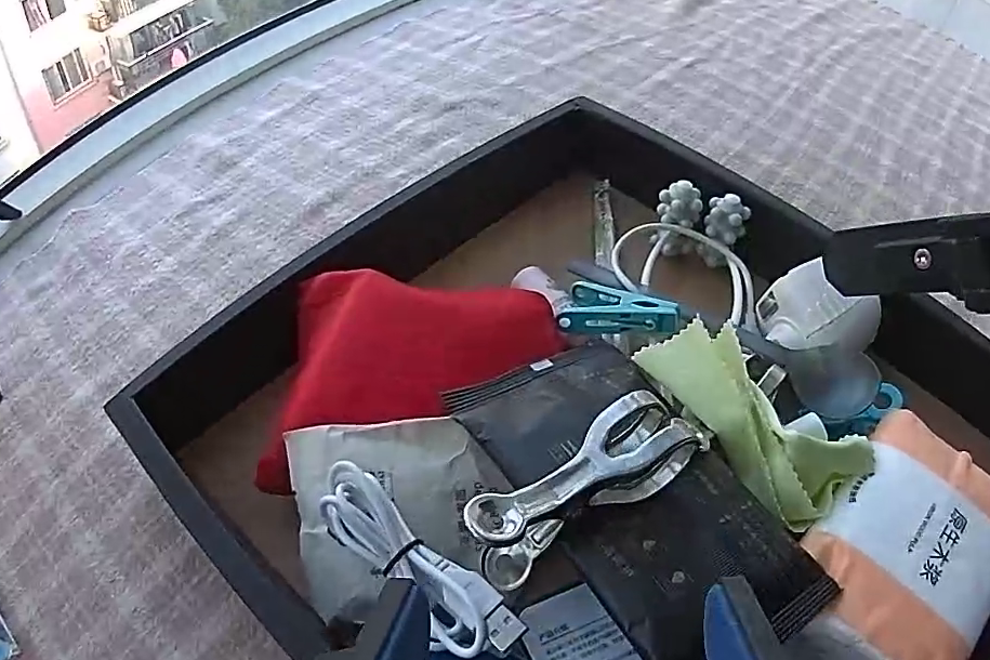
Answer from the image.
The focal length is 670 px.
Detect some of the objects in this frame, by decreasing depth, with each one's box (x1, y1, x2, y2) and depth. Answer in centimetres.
blue clothespin: [556, 280, 687, 334], 29.2 cm
green cloth: [634, 320, 874, 531], 23.9 cm
white coiled cable: [318, 460, 516, 659], 22.4 cm
silver metal clip: [463, 391, 705, 545], 22.4 cm

